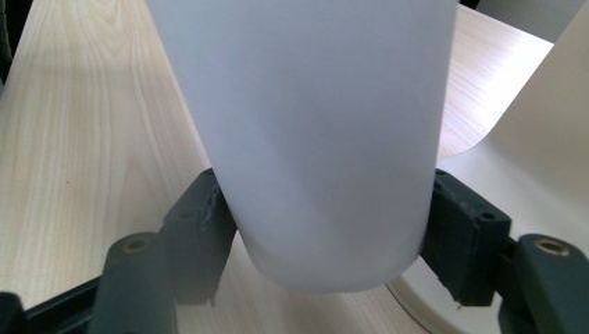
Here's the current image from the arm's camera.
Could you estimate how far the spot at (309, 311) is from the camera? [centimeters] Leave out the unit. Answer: 12.5
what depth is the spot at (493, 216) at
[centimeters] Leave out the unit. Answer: 6.6
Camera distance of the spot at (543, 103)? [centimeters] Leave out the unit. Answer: 16.2
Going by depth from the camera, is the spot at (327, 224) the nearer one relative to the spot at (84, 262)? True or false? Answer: True
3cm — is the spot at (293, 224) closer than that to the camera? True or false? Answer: False
